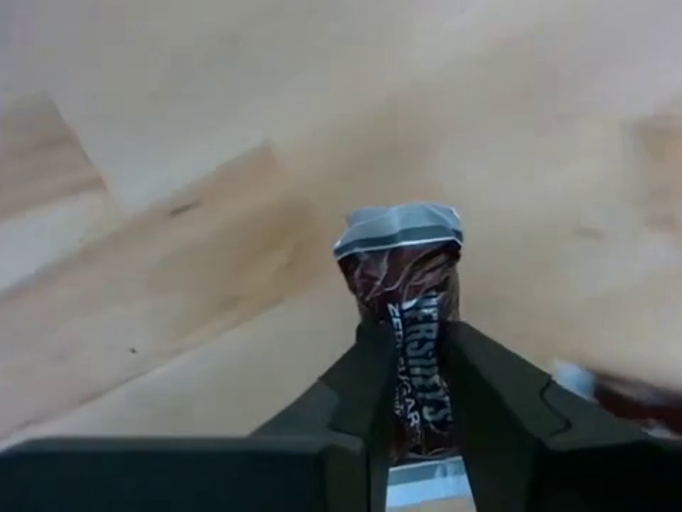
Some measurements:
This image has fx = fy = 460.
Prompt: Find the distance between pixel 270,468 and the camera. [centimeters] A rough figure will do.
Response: 4

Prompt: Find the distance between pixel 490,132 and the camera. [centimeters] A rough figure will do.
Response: 13

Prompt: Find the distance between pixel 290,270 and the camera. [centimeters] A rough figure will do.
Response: 14

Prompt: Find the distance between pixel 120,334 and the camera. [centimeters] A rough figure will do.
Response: 15

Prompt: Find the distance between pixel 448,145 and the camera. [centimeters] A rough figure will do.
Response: 13

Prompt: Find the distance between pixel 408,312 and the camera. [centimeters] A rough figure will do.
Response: 10

